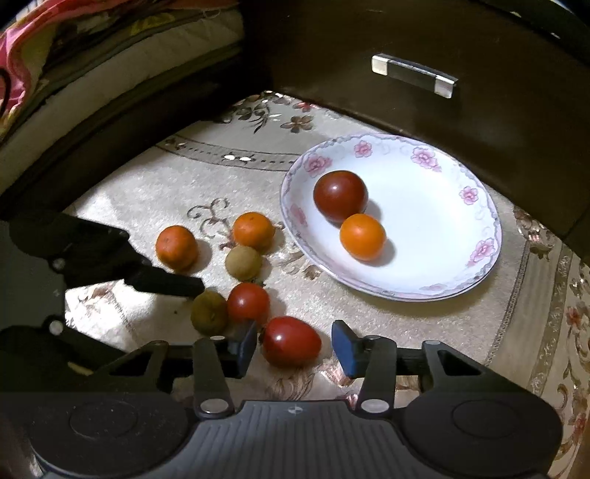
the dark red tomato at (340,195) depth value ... 19 centimetres.
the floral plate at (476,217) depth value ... 19 centimetres.
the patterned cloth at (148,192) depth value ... 26 centimetres.
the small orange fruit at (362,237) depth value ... 18 centimetres.
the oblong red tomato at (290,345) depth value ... 15 centimetres.
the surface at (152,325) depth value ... 18 centimetres.
